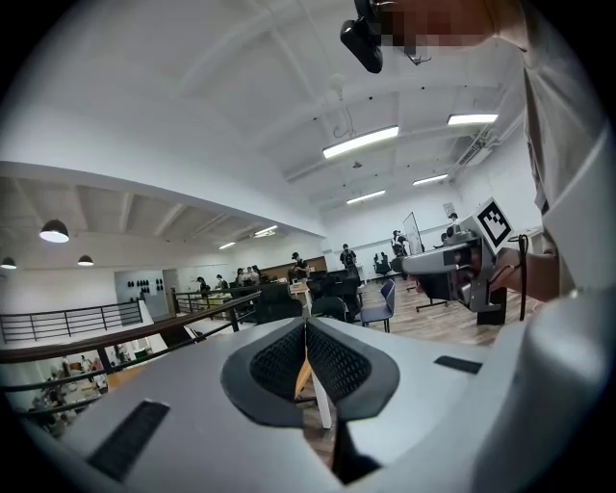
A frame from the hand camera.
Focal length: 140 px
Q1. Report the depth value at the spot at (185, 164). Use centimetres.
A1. 111.5 centimetres

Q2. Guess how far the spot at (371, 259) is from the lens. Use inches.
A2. 189.2 inches

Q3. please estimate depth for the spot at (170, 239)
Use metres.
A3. 4.199 metres

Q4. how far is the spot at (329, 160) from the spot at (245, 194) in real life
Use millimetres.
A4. 2117 millimetres

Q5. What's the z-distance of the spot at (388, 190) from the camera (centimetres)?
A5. 467.8 centimetres

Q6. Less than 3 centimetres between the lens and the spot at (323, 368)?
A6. no

